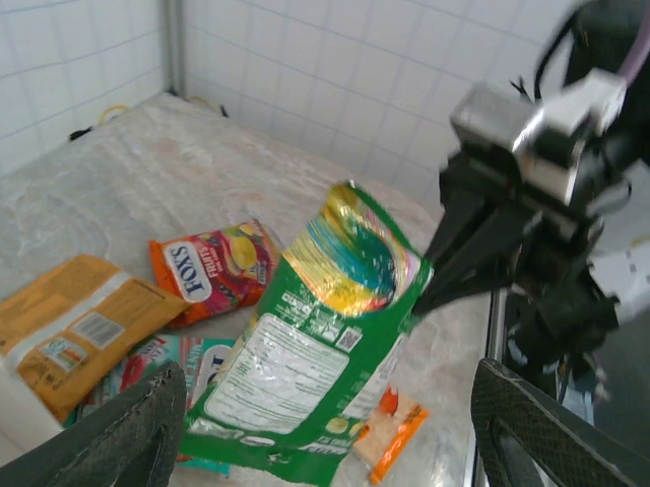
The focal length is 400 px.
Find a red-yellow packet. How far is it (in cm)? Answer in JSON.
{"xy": [219, 269], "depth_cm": 50.1}
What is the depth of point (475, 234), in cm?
23.4
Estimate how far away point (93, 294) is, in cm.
43.0
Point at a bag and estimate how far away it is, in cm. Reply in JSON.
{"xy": [73, 324], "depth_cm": 39.6}
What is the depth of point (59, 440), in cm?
6.1
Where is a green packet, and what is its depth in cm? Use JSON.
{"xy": [289, 401], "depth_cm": 21.3}
